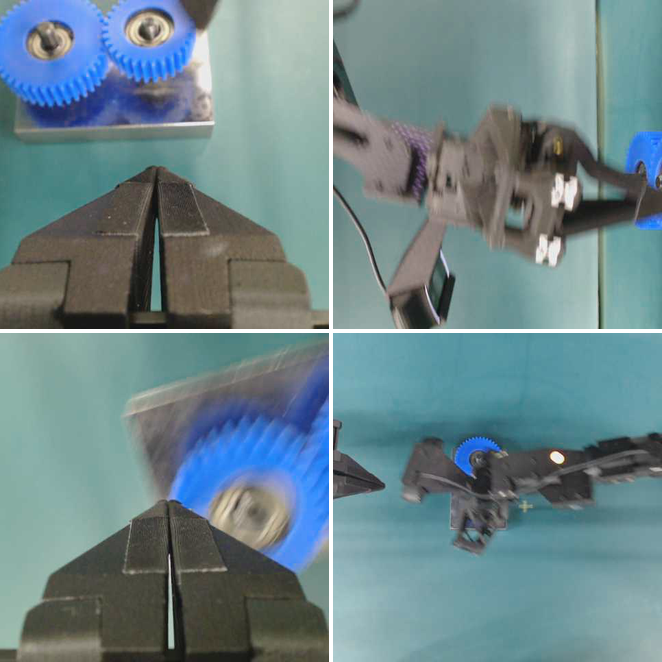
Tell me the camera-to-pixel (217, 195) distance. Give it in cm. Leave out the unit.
31
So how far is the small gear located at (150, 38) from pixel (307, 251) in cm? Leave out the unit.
18
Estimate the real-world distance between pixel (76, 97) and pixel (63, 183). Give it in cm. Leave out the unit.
7
